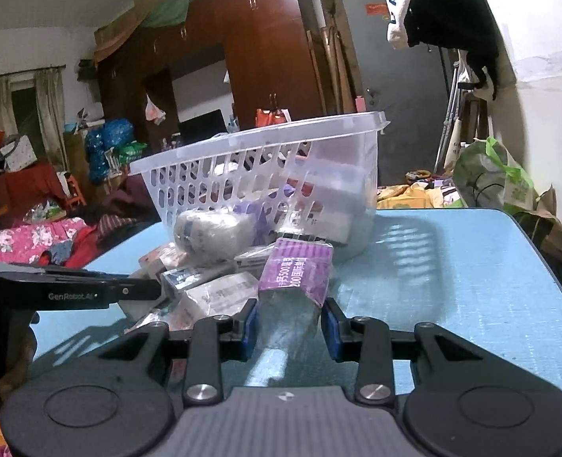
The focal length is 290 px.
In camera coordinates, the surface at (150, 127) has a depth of 294.2 cm.
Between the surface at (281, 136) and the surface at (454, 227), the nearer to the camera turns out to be the surface at (281, 136).
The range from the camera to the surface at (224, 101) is 294.8 cm.
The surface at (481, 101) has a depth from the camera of 109.9 cm.
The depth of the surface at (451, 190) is 89.9 cm.
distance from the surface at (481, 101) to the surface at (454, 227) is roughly 128.7 cm
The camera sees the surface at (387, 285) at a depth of 22.0 cm.
